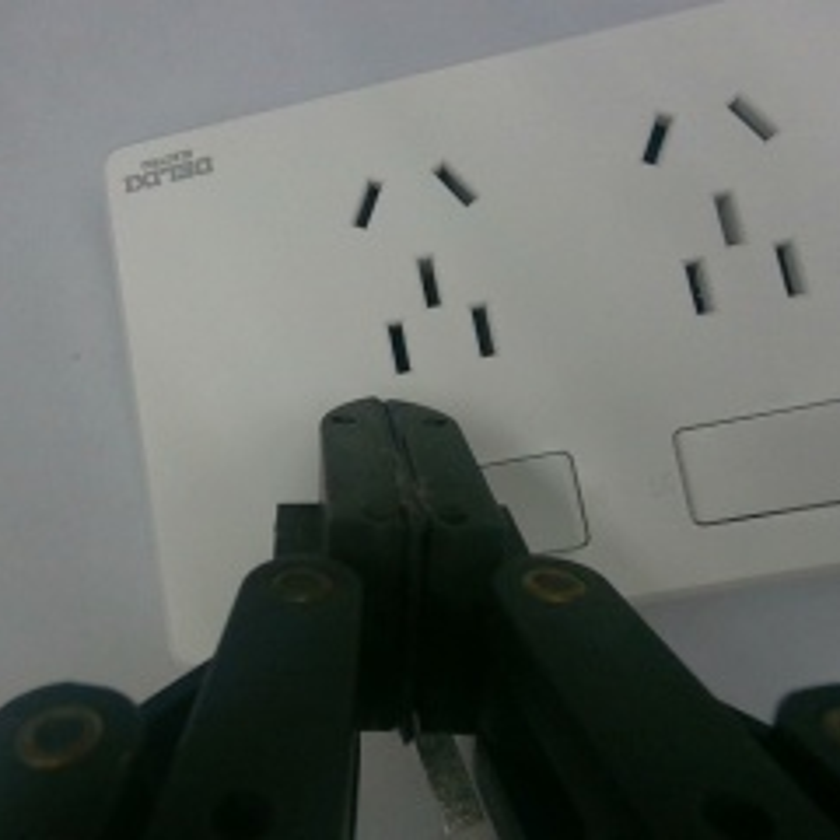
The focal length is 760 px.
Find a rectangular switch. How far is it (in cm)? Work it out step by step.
Position in the image: (792, 456)
Opposite edges: (785, 411), (803, 508)
Size in the image = sqrt((803 - 785)^2 + (508 - 411)^2) = 99 px
Physical size: about 1.3 cm
Distance from the camera = focal length * physical size / size in the image = 760 * 1.3 / 99 = 10.0 cm
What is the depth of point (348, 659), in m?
0.062
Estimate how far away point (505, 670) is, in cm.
6.8
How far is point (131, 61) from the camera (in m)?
0.154
